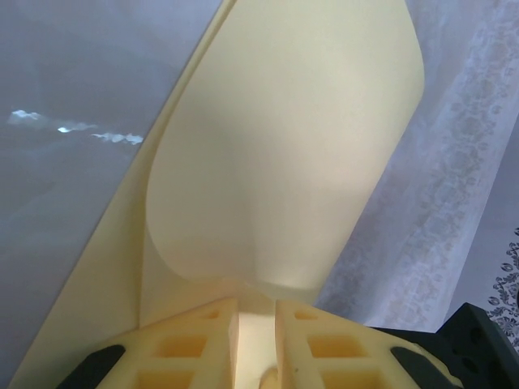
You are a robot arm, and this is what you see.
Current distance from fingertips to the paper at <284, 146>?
~5 cm

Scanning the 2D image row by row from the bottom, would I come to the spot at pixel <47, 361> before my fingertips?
yes

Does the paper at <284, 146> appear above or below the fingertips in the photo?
above

